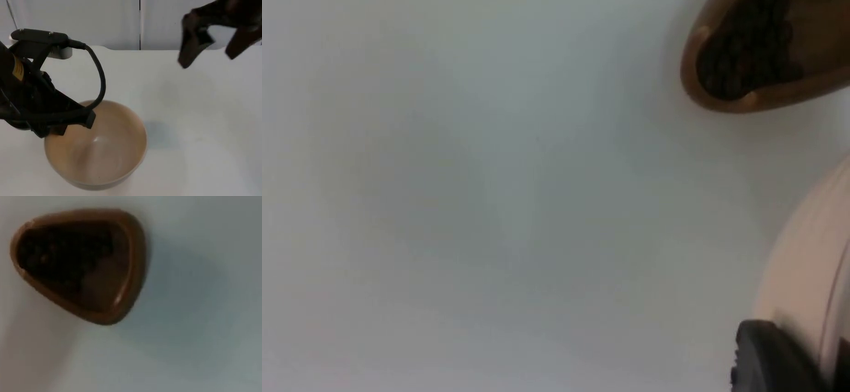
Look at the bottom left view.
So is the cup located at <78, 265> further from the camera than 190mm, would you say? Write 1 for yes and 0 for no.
1
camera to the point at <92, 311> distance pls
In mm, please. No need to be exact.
About 311mm from the camera.
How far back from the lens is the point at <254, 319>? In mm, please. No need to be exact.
I'd estimate 303mm.
